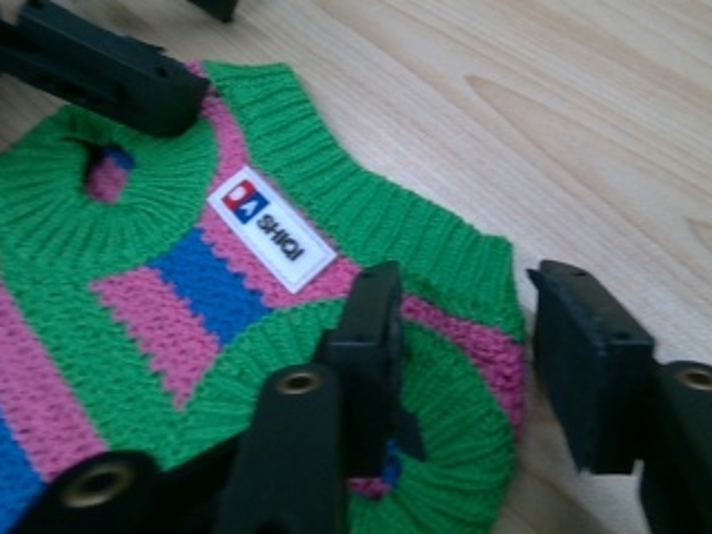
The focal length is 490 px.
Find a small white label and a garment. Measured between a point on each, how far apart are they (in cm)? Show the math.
Small white label: at (281, 239), depth ≈ 10.6 cm
Garment: at (132, 321), depth ≈ 10.0 cm
Difference across the image ≈ 3.4 cm
Depth difference = 10.6 - 10.0 = 0.6 cm
Total distance = √(difference across the image² + depth difference²) = √(3.4² + 0.6²) = 3.5 cm
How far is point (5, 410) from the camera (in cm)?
11.0
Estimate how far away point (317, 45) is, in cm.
16.2
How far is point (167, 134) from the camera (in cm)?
13.7
